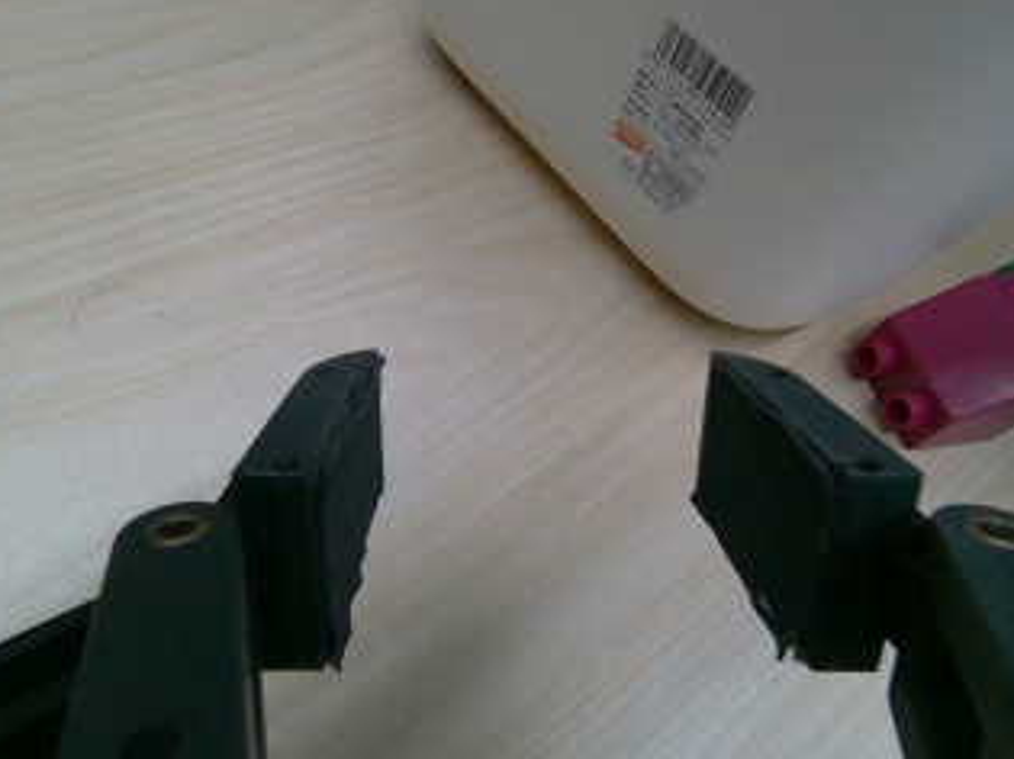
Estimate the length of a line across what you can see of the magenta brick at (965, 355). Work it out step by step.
Real size ≈ 3.7 cm
Opposite edges: (933, 296), (1005, 429)
Size in pixels = √((1005 - 933)² + (429 - 296)²) = 151 px
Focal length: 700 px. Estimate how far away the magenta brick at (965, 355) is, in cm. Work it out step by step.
Depth = focal length × real size / size in pixels = 700 × 3.7 / 151 = 17.2 cm
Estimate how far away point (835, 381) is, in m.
0.183
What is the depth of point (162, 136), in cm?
18.3
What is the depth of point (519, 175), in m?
0.202
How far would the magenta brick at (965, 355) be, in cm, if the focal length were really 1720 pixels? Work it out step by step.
Depth = focal length × real size / size in pixels = 1720 × 3.7 / 151 = 42.1 cm
